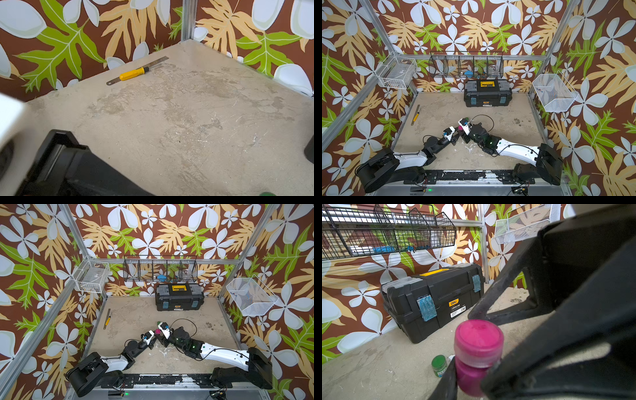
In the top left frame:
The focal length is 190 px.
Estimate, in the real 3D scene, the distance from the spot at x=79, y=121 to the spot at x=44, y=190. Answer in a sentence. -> It's about 36.3 centimetres.
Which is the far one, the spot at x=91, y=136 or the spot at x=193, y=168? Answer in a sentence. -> It's the spot at x=91, y=136.
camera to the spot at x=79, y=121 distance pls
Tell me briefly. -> 45.0 centimetres.
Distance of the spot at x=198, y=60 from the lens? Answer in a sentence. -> The depth is 64.2 centimetres.
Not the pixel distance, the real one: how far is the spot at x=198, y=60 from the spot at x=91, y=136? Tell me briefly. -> 40.2 centimetres or so.
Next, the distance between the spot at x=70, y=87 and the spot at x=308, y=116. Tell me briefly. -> Around 60.4 centimetres, point to point.
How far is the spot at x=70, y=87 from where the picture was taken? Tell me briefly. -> 55.4 centimetres or so.
